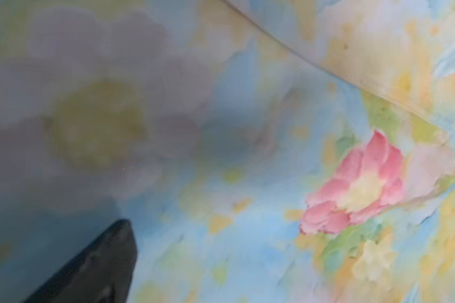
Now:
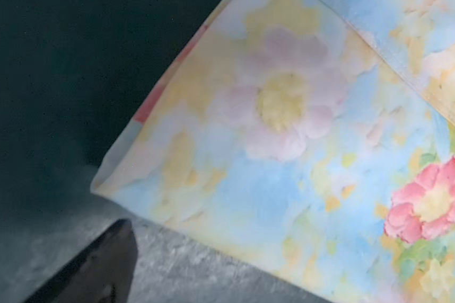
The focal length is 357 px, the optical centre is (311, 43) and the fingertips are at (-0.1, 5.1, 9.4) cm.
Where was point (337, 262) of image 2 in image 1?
[230, 289]
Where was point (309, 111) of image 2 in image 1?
[154, 125]
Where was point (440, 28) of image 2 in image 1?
out of view
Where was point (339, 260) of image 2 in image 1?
[233, 286]
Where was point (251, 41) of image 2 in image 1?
[8, 42]
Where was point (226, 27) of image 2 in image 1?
out of view
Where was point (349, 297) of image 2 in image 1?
out of view
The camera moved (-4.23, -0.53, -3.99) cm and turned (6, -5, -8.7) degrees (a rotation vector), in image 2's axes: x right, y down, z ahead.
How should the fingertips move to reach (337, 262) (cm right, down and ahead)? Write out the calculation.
Same point in image 1: (230, 289)
Lens distortion: small
Without the rotation = (230, 289) rotated by (-6, 5, 8.7) degrees = (216, 328)
Disparity in x = 216 − 337 = -121 px
Pixels from centre = 216 − 311 = -95 px
Depth = (focal length × move right − pixels from centre × move ahead) ÷ disparity = (357 × (-4.23) − (-95) × (-3.99)) ÷ (-121) = (-1510.11 − 379.05) ÷ (-121) = -1889.16 ÷ (-121) = 15.6 cm
Right of the camera ≈ 1.1 cm
Down from the camera ≈ 9.0 cm
From the fingertips = (right, down, depth) − fingertips = (1.1, 9.0, 15.6) − (-0.1, 5.1, 9.4) = (1.2, 3.9, 6.2) cm
Between the fingers? no
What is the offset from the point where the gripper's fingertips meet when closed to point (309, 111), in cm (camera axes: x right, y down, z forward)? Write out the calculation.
Same point in image 1: (154, 125)
Lens distortion: small
Without the rotation = (154, 125) rotated by (-6, 5, 8.7) degrees = (173, 139)
Disparity in x = 173 − 309 = -136 px
Pixels from centre = 173 − 311 = -138 px
Depth = (focal length × move right − pixels from centre × move ahead) ÷ disparity = (357 × (-4.23) − (-138) × (-3.99)) ÷ (-136) = (-1510.11 − 550.62) ÷ (-136) = -2060.73 ÷ (-136) = 15.2 cm
Right of the camera ≈ -0.1 cm
Down from the camera ≈ 2.7 cm
From the fingertips = (right, down, depth) − fingertips = (-0.1, 2.7, 15.2) − (-0.1, 5.1, 9.4) = (0.0, -2.4, 5.8) cm
Between the fingers? no
